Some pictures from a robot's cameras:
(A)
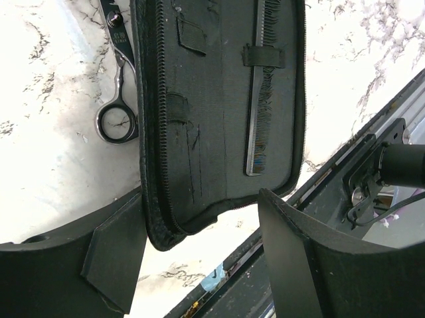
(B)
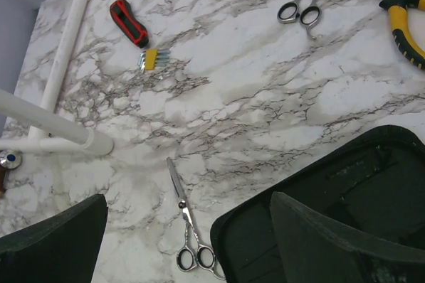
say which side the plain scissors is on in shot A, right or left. left
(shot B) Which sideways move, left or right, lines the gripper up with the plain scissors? right
